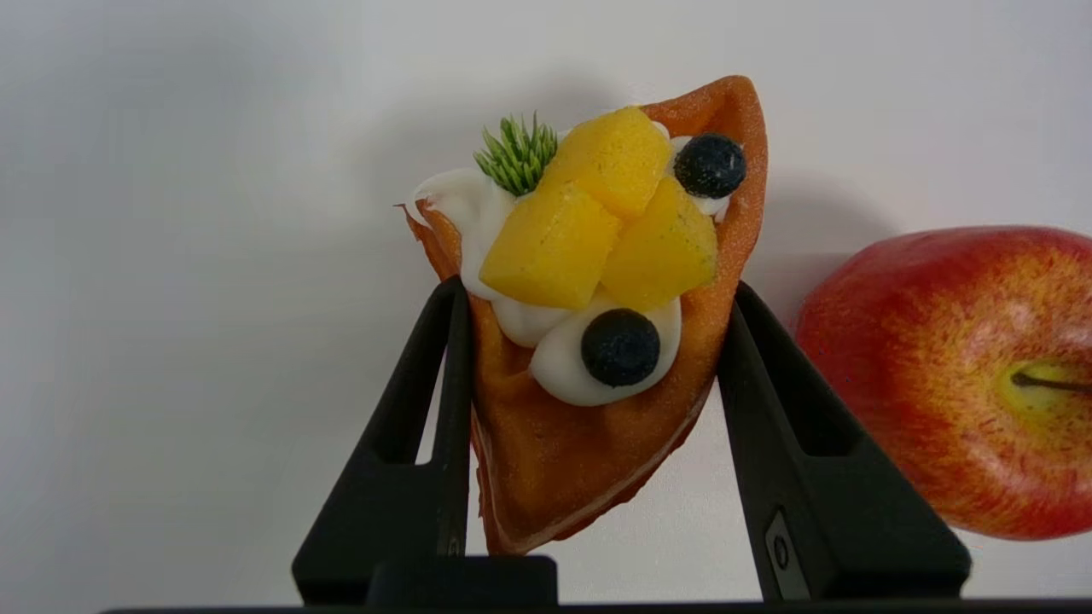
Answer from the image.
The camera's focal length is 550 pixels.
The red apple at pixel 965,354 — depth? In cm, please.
approx. 11.9cm
